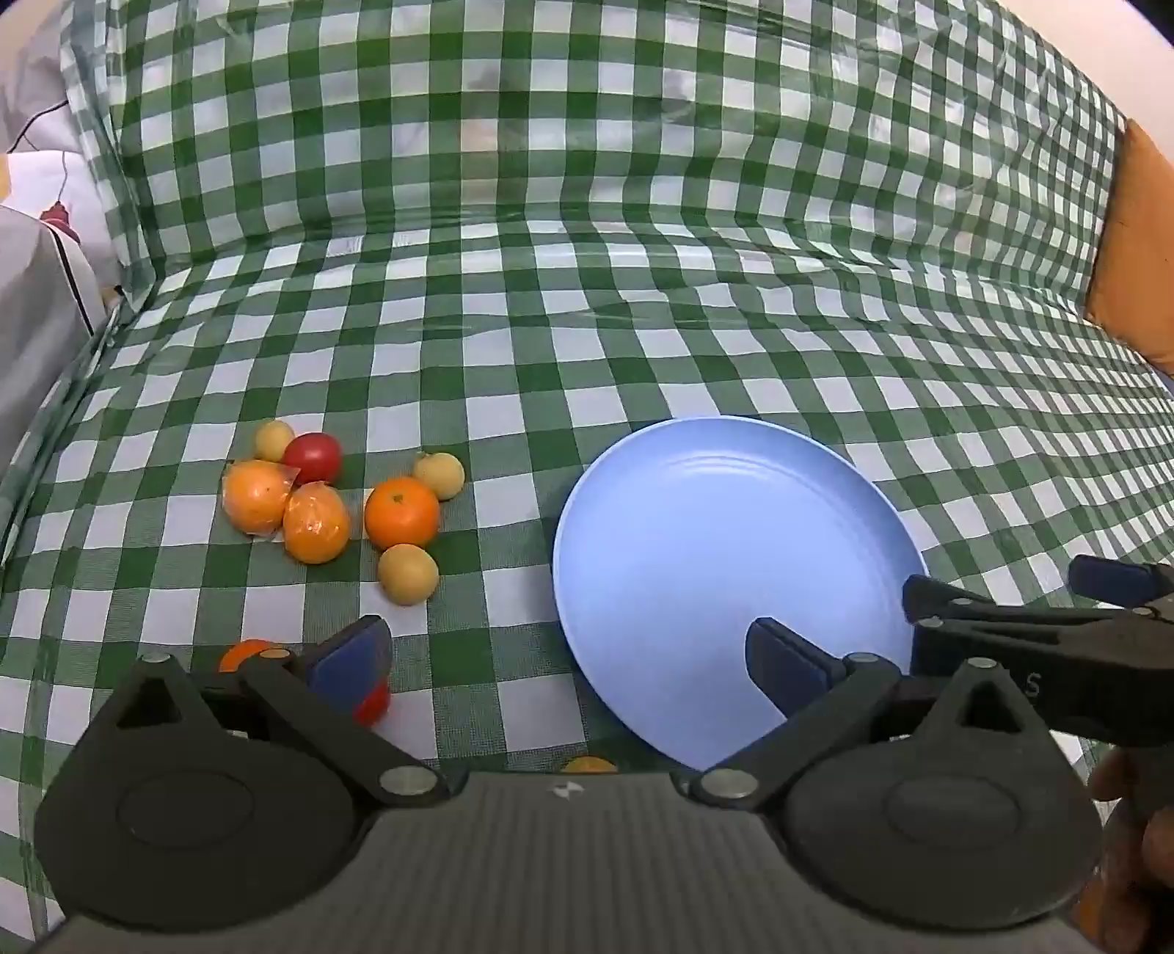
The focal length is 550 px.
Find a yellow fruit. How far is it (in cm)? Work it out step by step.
Pixel: (409, 574)
Endpoints: (391, 548), (425, 599)
Size in the image = √((425 - 391)² + (599 - 548)²) = 61 px
Physical size ≈ 2.8 cm
Depth = focal length × physical size / size in the image = 550 × 2.8 / 61 = 25.2 cm
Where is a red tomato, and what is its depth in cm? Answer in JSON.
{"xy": [315, 455], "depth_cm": 26.7}
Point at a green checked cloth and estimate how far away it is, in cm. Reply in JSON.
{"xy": [507, 236], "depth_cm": 44.0}
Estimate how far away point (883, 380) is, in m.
0.380
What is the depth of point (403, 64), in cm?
34.2
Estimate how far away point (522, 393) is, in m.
0.334
